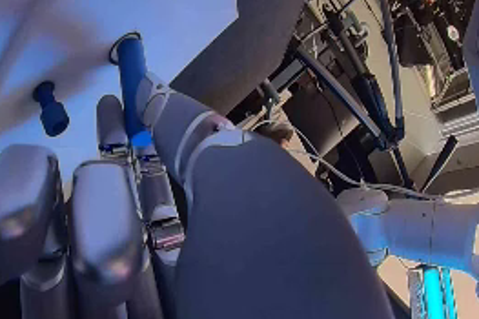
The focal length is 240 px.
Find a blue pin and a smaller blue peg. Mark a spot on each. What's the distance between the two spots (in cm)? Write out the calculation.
Blue pin: at (132, 77), depth ≈ 12.2 cm
Smaller blue peg: at (50, 106), depth ≈ 10.3 cm
Offset across the image ≈ 4.0 cm
Depth offset = 12.2 - 10.3 = 1.9 cm
Straight-line distance = √(offset across the image² + depth offset²) = √(4.0² + 1.9²) = 4.4 cm
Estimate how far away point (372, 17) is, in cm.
229.4
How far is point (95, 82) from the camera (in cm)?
14.1
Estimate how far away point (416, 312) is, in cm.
44.1
